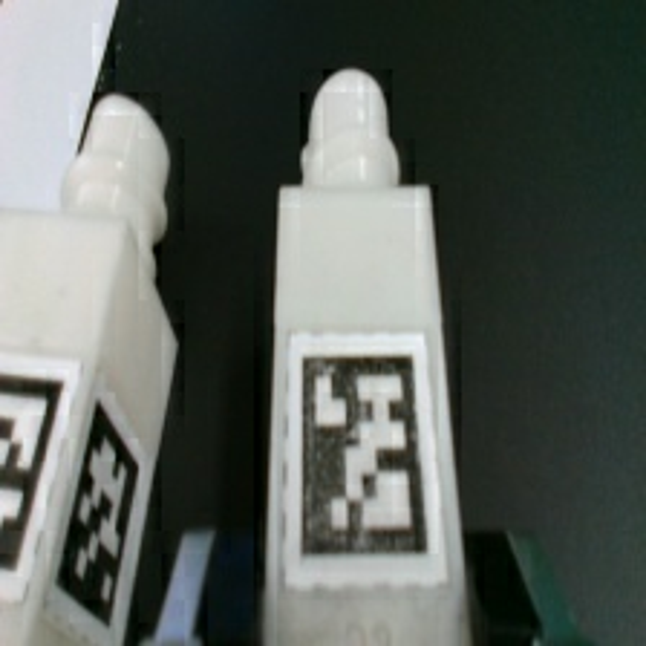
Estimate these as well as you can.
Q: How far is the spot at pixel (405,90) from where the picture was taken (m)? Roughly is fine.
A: 0.14
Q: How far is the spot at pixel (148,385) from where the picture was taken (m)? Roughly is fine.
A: 0.10
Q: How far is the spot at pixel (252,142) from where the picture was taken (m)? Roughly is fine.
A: 0.14
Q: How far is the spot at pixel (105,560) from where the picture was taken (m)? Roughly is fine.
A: 0.09
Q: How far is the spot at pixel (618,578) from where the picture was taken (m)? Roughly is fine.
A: 0.10
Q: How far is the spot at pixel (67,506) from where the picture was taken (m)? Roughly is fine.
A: 0.08
